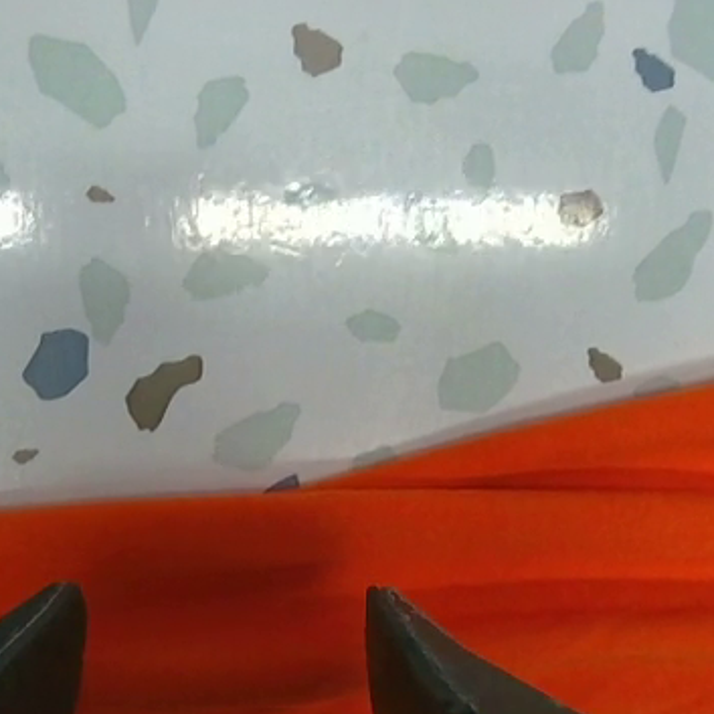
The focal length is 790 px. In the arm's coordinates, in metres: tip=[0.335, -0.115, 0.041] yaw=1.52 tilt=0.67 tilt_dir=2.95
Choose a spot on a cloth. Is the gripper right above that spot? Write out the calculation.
Cloth: at (678, 561)
Where the gripper would land: (214, 563)
Error right in the picture ≈ 0.109 m
Error up in the picture ≈ -0.002 m
Picture right, in the arm's axes = (cos(yaw), sin(yaw)) = (cos(1.52), sin(1.52)) = (0.051, 0.999)
Picture up, in the arm's axes = (-sin(yaw), cos(yaw)) = (-0.999, 0.051)
Move = error right × picture right + error up × picture up = 0.109 × (0.051, 0.999) + (-0.002) × (-0.999, 0.051) = (0.008, 0.109) m
Target = tip + move = (0.335, -0.115) + (0.008, 0.109) = (0.343, -0.006) m
Distance to move = √(0.008² + 0.109²) = 0.109 m
Lined up (within 0.02 m)? 0.109 ≥ 0.02, so no
